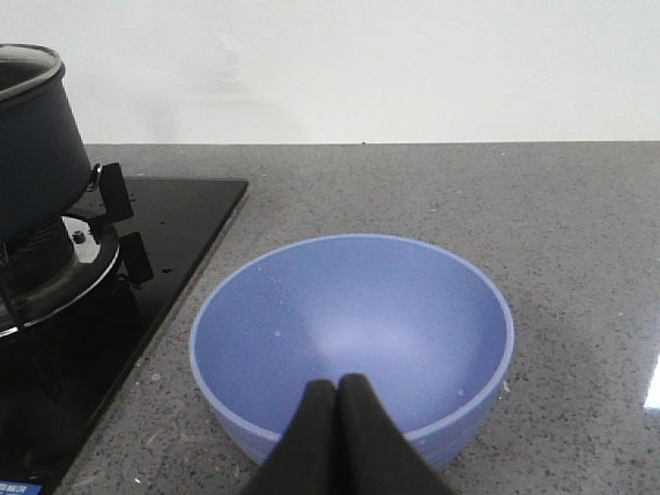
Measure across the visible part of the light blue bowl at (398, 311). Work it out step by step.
True size ≈ 14.2 cm
Opposite edges: (190, 345), (511, 353)
Apparent size = √((511 − 190)² + (353 − 345)²) = 321 px
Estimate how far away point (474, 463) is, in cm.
28.1
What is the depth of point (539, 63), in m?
0.563
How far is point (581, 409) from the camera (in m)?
0.303
